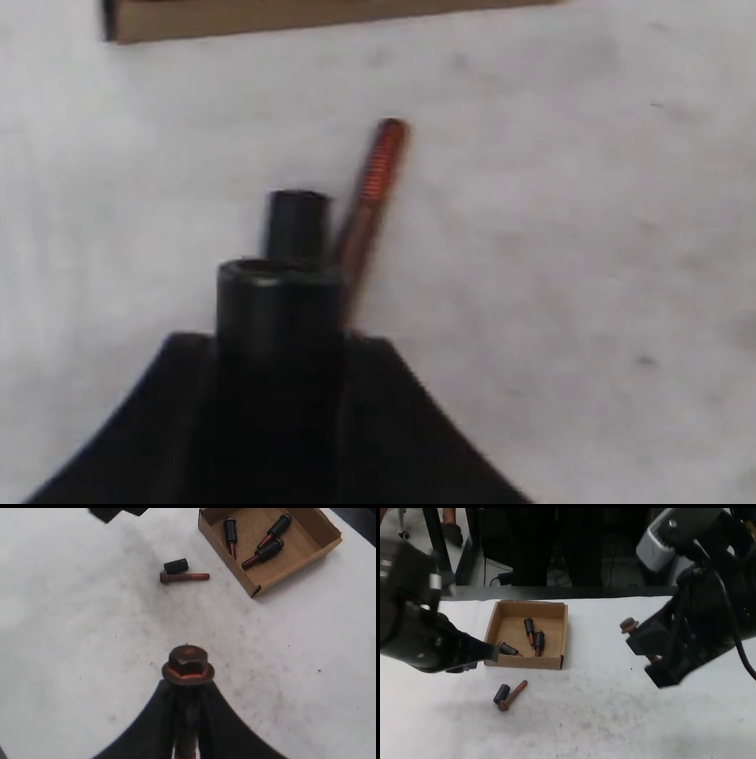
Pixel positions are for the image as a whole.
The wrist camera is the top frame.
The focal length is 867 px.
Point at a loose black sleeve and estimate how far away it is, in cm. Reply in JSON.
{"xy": [300, 219], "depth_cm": 24.8}
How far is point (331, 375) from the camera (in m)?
0.115
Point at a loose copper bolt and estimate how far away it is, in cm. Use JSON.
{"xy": [367, 223], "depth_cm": 25.9}
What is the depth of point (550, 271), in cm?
27.8
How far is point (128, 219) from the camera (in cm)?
25.4
